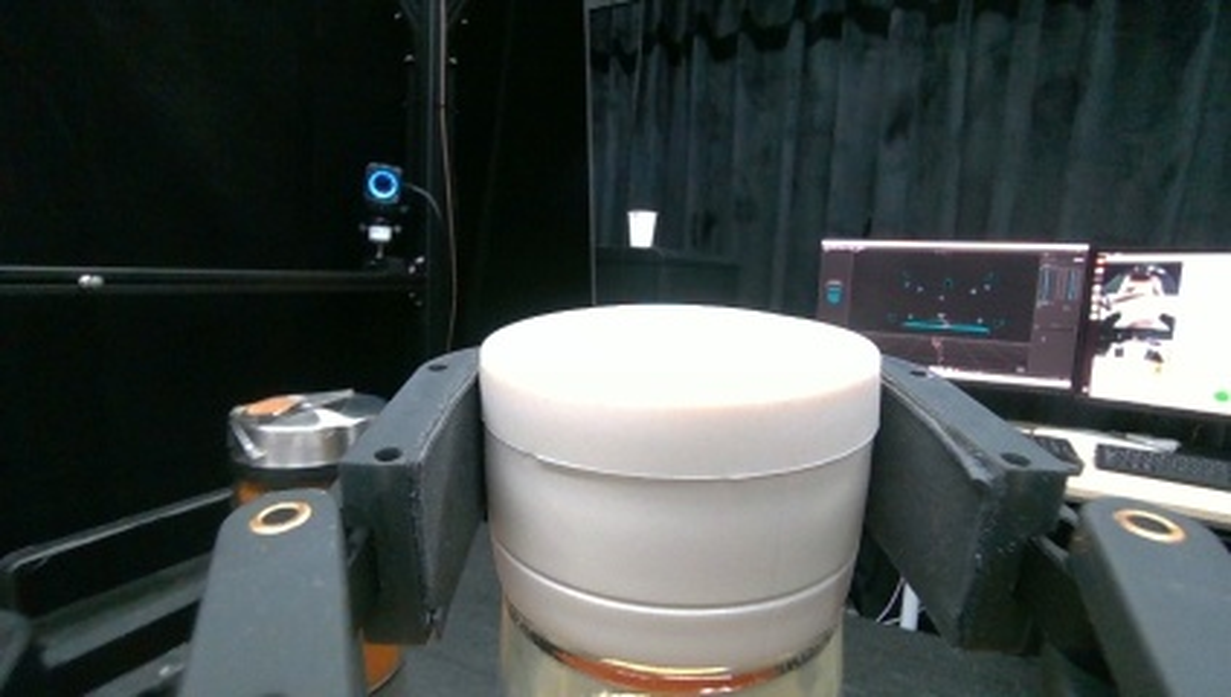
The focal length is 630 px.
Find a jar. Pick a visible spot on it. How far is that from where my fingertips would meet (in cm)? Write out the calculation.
Where the fingertips would meet: pixel (664, 385), depth ≈ 11.2 cm
Jar: pixel (677, 480), depth ≈ 6.7 cm
Ahead = object depth − fingertip depth = 6.7 − 11.2 = -4.5 cm
Right of the fingertips ≈ -0.2 cm
Down from the fingertips ≈ 0.8 cm
Distance = √(ahead² + right² + down²) = √((-4.5)² + (-0.2)² + 0.8²) = 4.6 cm
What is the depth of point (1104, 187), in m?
1.42
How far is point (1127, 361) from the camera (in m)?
1.36
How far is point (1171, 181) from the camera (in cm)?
136.2
